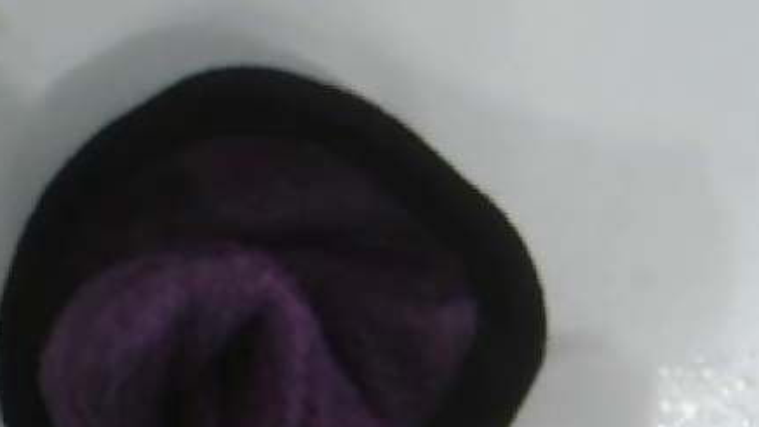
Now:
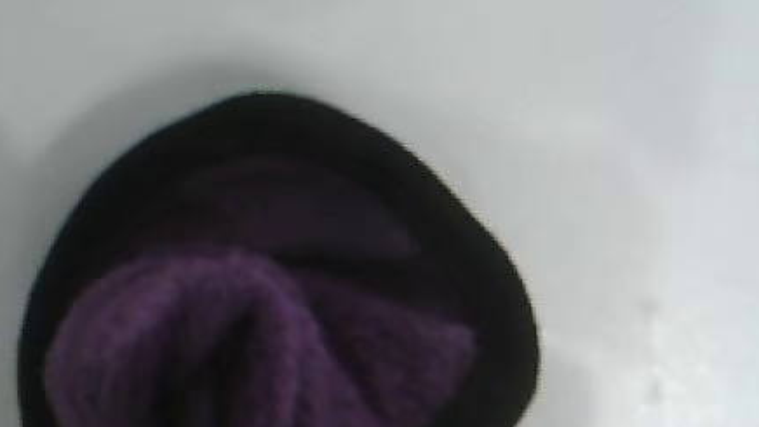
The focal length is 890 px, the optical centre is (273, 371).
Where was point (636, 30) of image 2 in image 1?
out of view
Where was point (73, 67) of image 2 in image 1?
[461, 41]
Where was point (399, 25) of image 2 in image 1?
out of view
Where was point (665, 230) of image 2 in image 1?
out of view
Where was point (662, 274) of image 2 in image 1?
out of view
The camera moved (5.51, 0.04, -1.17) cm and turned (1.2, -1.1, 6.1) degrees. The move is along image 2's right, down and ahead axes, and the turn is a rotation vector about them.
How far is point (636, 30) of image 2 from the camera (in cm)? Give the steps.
In image 1: out of view, so can't triangulate
Estimated depth ≈ 14.1 cm
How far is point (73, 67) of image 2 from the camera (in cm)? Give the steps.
In image 1: (461, 41)
Lens distortion: small
With the camera's turn undone = (461, 41) rotated by (-1.2, 1.1, -6.1) degrees = (442, 42)
Disparity in x = 442 - 73 = 369 px
Pixels from centre = 442 - 273 = 169 px
Depth = (focal length × move right - pixels from centre × move ahead) / disparity = (890 × 5.51 - 169 × (-1.17)) / 369 = (4903.9 - (-197.73)) / 369 = 5101.63 / 369 = 13.8 cm
